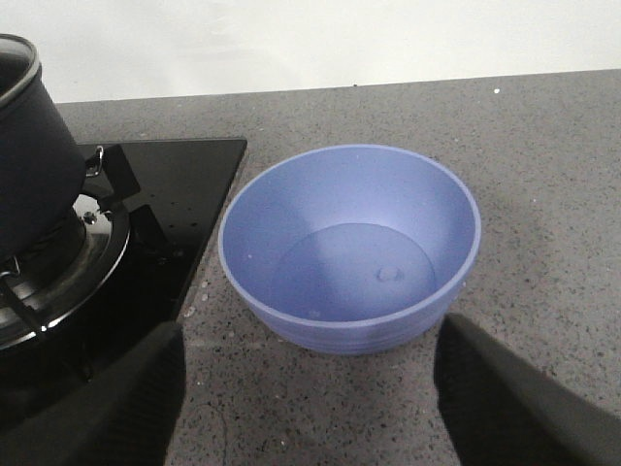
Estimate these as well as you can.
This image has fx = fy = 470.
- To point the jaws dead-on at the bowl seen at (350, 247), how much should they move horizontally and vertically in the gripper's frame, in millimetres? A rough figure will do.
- right by 29 millimeters and down by 64 millimeters
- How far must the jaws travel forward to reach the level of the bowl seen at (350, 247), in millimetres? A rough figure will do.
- approx. 213 millimeters
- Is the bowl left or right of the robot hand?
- right
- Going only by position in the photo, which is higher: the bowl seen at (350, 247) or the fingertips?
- the bowl seen at (350, 247)
